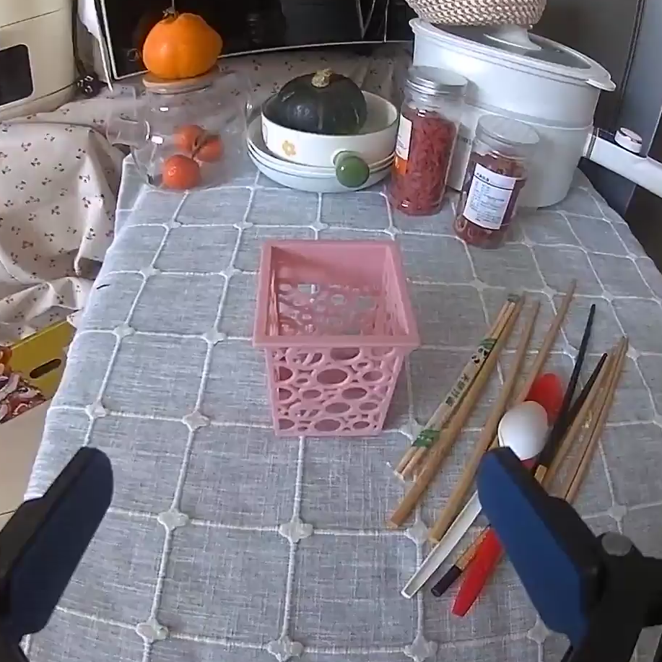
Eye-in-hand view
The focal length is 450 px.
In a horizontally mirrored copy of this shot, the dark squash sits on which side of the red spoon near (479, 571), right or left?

Right.

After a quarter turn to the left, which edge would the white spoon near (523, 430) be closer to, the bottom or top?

Top.

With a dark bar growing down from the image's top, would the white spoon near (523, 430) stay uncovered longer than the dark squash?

Yes.

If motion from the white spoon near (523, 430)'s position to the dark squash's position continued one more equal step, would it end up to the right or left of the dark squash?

Left.

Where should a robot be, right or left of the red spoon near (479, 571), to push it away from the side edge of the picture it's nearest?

Right.

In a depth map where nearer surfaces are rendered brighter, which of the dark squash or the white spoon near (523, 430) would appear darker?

The dark squash.

